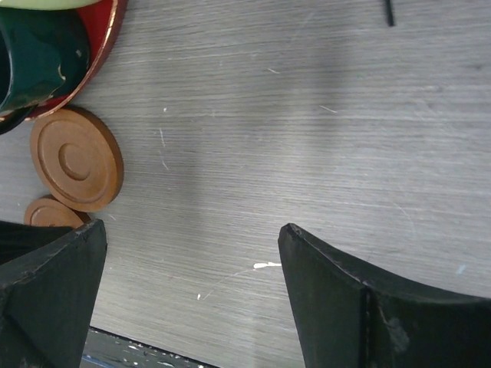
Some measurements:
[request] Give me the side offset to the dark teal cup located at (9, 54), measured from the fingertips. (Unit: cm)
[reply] left: 11.9
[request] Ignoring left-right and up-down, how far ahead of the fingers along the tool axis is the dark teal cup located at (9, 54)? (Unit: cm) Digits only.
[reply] 12.2
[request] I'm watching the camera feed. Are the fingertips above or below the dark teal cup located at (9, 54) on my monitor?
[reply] below
